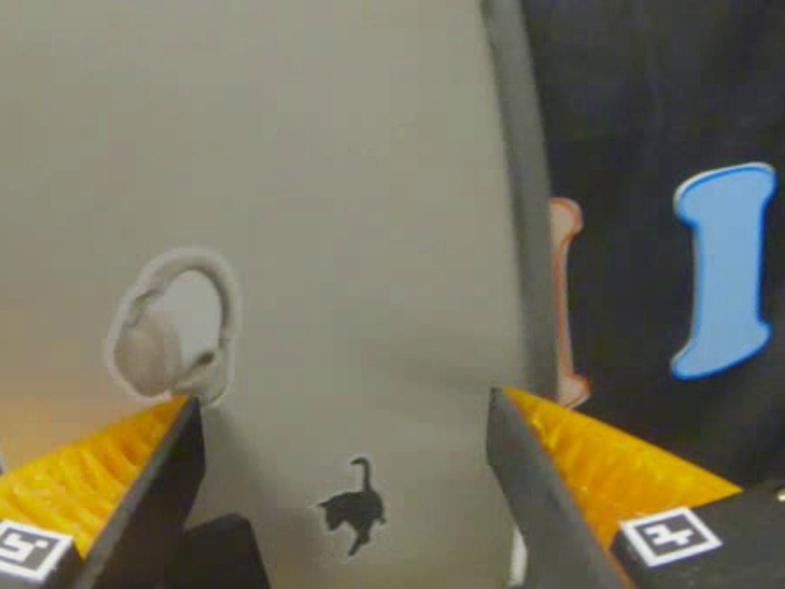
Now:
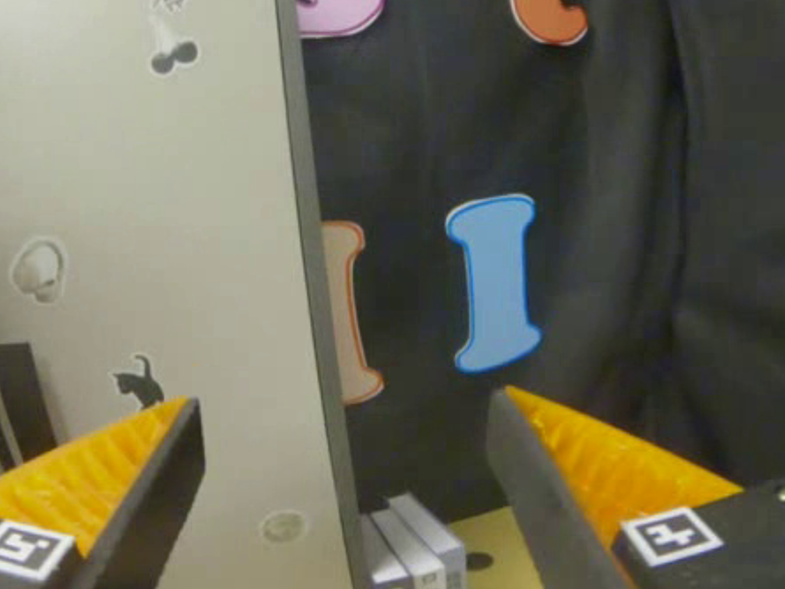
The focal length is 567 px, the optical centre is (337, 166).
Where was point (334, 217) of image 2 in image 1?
[548, 193]
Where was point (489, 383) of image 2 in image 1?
[706, 391]
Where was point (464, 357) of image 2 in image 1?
[683, 360]
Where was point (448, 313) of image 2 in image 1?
[671, 307]
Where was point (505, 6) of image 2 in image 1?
out of view
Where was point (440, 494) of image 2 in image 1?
hidden
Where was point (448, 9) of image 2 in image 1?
out of view
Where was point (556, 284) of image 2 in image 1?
out of view
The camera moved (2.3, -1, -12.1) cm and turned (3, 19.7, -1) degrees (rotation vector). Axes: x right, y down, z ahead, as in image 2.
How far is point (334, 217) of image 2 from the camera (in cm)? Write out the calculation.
In image 1: (548, 193)
Lens distortion: too large to triangulate
Depth ≈ 77.9 cm
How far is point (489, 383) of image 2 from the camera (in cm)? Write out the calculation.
In image 1: (706, 391)
Lens distortion: too large to triangulate
Depth ≈ 83.8 cm
